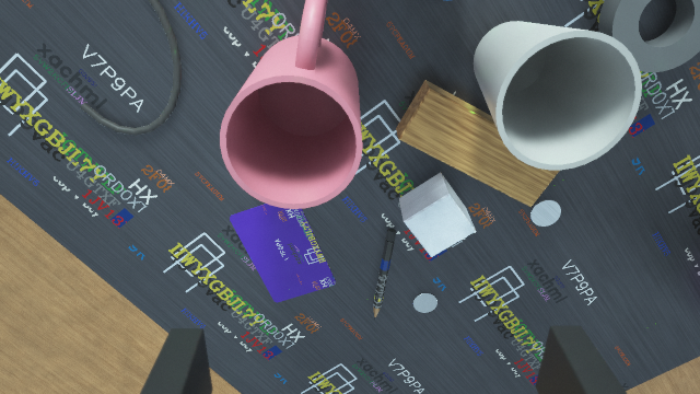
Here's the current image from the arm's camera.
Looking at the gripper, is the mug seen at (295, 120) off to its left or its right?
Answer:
left
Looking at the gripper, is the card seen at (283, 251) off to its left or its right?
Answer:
left
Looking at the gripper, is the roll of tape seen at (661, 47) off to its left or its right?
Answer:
right
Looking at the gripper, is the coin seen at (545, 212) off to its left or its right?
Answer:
right
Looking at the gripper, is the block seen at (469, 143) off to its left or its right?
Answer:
right
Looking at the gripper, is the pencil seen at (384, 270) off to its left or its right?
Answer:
right
